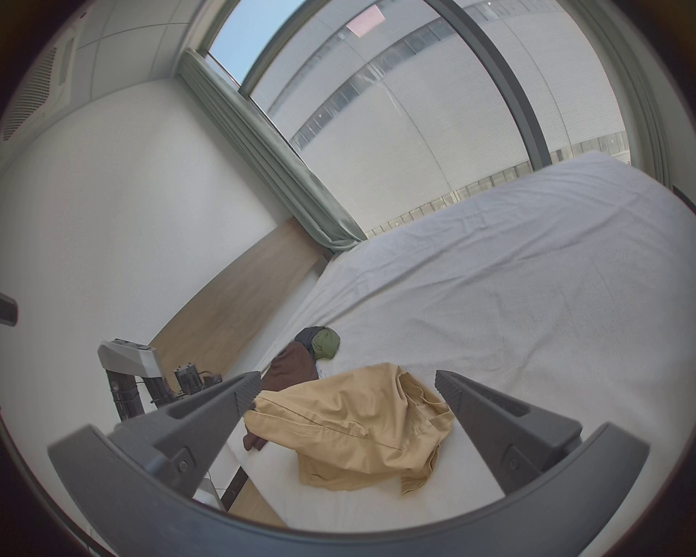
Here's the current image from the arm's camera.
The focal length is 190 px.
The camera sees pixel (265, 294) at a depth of 1110 millimetres.
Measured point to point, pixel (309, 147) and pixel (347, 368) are 1457 millimetres apart.
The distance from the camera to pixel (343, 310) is 800 millimetres.
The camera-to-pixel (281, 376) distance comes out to 614 millimetres.
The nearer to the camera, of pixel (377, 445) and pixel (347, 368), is pixel (377, 445).
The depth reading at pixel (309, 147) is 1219 millimetres.
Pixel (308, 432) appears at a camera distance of 281 millimetres.
